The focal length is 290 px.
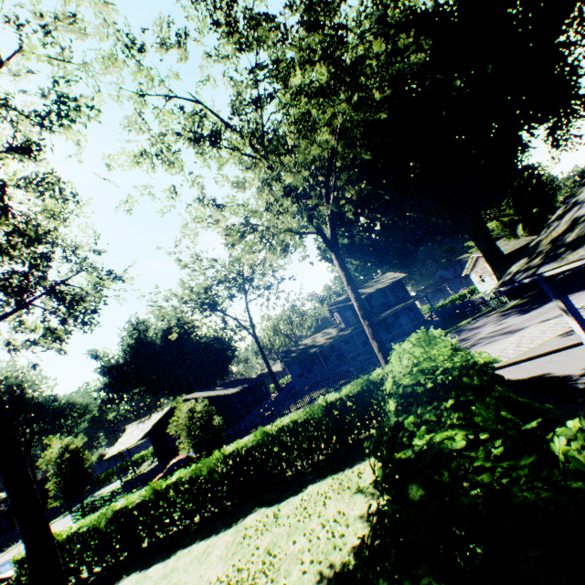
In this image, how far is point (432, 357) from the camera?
6.64 metres

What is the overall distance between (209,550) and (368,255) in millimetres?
26506

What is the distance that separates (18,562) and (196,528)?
27.6ft

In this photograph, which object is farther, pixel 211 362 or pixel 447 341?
pixel 211 362

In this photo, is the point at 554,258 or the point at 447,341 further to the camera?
the point at 447,341

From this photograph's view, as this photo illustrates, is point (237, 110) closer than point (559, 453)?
No

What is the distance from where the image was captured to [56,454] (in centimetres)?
2883

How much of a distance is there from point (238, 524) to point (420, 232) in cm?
3001

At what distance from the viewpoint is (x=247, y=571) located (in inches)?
301

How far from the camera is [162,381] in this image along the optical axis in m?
51.6

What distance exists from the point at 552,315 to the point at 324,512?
55.3 feet

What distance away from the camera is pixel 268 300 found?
171 feet

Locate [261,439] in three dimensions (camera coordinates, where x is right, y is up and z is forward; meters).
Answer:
(-1.32, -6.32, 12.59)

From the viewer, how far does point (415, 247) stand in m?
31.7

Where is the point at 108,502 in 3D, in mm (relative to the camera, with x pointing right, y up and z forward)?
(-18753, -21359, 29781)

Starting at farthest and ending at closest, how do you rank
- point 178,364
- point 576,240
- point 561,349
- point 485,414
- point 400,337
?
point 178,364 → point 400,337 → point 561,349 → point 576,240 → point 485,414

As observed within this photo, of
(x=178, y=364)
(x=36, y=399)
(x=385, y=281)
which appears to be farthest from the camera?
(x=36, y=399)

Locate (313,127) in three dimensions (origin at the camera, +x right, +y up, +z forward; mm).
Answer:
(1333, 10691, 18953)

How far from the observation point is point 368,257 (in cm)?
3072

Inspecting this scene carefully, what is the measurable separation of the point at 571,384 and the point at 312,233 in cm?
1307

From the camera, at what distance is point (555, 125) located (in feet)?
101

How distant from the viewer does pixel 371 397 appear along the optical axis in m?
13.3

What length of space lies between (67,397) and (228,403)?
64.5m
